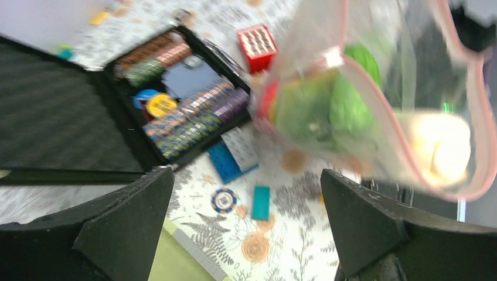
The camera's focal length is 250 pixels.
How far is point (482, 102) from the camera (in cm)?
17.3
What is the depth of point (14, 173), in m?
0.239
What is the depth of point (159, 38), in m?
0.536
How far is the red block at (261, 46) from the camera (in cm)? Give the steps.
Physical size ~ 6.6 cm
Edges: (243, 53), (274, 42)
Size in pixels = sqrt((274 - 243)**2 + (53 - 42)**2) = 33 px
Depth = focal length * physical size / size in pixels = 250 * 6.6 / 33 = 50.0 cm
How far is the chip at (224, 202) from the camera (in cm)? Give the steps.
Physical size ~ 4.0 cm
Edges: (224, 187), (224, 213)
Size in pixels = 213 - 187 = 26 px
Depth = focal length * physical size / size in pixels = 250 * 4.0 / 26 = 38.5 cm
